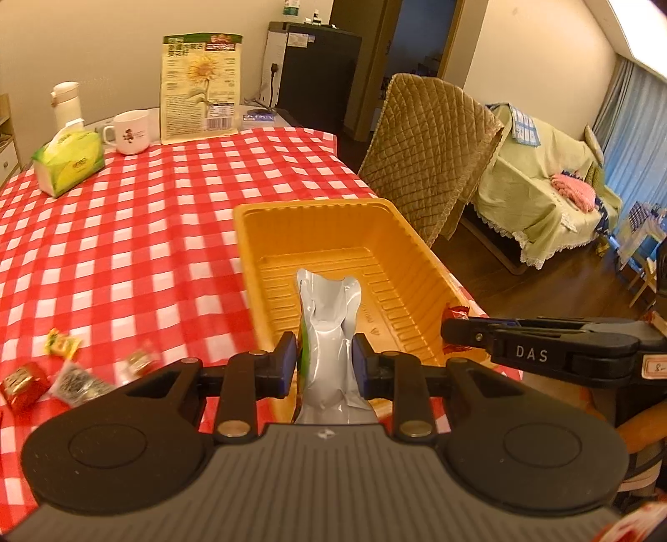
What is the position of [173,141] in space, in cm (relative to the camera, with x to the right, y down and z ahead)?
(-34.8, -28.0, 61.2)

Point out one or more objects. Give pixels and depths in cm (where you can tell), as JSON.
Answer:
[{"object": "green tissue box", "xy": [69, 163], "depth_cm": 40.3}, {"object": "quilted chair", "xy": [430, 150], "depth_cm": 88.5}, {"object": "empty orange plastic tray", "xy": [271, 234], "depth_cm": 38.4}, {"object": "silver snack pouch", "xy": [329, 334], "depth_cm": 14.6}, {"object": "sunflower seed bag", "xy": [202, 88], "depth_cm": 59.5}, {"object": "white flask", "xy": [67, 104]}]

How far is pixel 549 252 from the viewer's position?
1.613 metres

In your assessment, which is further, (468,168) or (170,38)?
(468,168)

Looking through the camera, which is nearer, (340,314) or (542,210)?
(340,314)

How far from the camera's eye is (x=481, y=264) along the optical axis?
1795 millimetres

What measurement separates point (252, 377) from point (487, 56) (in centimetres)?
227.6

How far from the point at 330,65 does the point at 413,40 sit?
3045 mm

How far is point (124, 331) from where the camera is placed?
0.276 meters

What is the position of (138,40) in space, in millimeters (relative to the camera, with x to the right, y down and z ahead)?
(-753, -901, 836)

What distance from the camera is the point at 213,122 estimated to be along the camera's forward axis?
64.4cm

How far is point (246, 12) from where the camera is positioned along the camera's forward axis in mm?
950

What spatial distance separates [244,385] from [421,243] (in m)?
0.324

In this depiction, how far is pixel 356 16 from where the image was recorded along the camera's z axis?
2225mm

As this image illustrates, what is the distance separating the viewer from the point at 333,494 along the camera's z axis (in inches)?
1.66

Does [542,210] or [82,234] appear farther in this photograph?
[542,210]

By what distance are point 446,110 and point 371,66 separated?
6.964 ft

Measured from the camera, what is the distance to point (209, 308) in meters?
0.319
